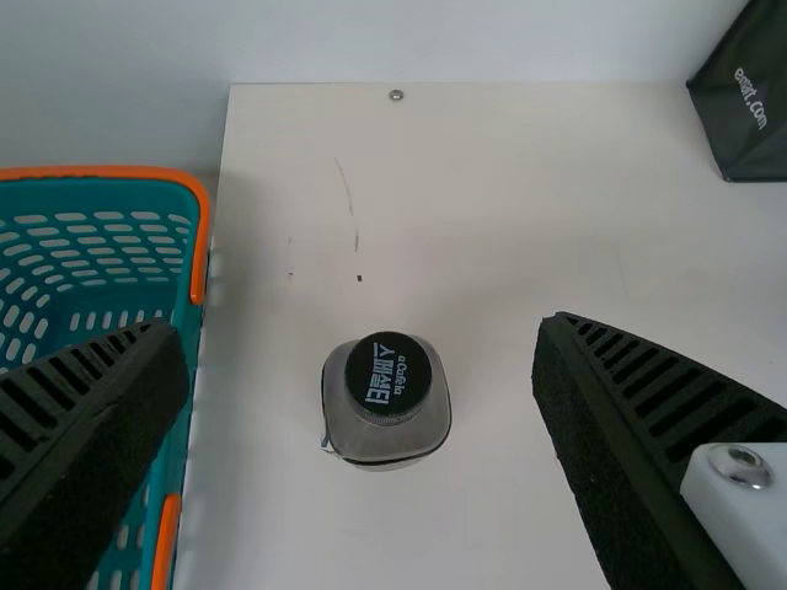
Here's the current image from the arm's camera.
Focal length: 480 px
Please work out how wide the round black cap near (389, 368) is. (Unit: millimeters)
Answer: Around 37 mm, I'd say.
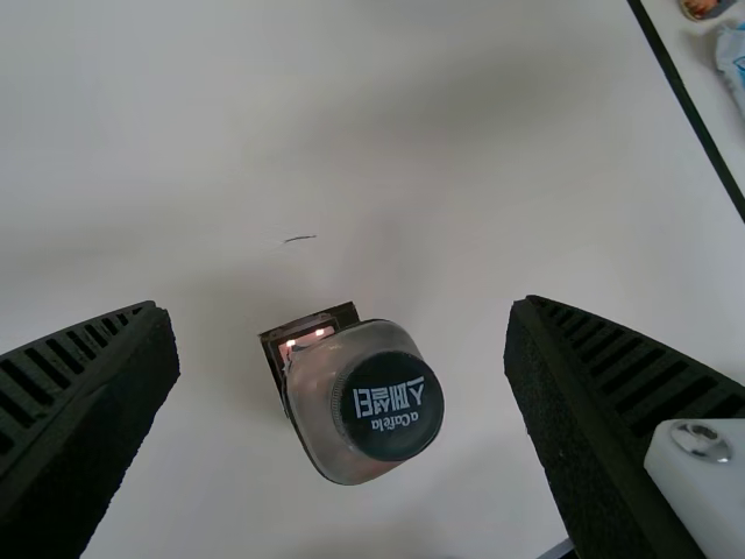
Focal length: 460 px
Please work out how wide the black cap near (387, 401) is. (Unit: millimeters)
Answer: Around 37 mm, I'd say.
